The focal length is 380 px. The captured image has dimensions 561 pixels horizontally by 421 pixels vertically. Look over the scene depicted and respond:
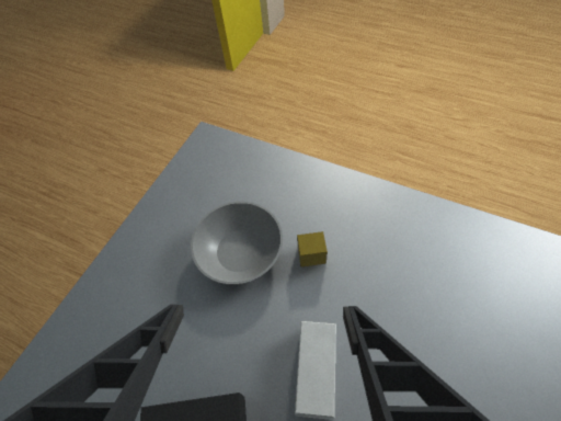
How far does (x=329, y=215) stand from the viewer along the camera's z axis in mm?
564

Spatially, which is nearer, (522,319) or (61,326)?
(522,319)

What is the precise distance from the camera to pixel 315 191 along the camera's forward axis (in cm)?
58.8

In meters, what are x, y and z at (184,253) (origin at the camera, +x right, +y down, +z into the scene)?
(-0.136, 0.062, 0.545)

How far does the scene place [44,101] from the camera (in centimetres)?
171.3

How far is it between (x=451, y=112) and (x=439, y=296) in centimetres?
124.5

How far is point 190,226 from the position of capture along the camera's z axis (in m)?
0.57

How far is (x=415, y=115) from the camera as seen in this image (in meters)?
1.53

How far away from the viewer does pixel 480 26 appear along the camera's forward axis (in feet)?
5.91

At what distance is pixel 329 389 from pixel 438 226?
27.6cm

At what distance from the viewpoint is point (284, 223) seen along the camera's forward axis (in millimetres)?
562

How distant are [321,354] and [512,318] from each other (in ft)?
0.80

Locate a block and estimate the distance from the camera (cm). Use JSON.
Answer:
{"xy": [316, 371], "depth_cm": 41.9}

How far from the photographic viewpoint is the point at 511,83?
1589 millimetres

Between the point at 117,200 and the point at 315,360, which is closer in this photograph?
the point at 315,360

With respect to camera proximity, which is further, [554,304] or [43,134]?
[43,134]

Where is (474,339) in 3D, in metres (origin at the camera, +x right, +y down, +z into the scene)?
(0.233, 0.155, 0.460)

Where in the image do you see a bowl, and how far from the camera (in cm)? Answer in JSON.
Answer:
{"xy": [237, 242], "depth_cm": 54.5}

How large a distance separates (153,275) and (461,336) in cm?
40.5
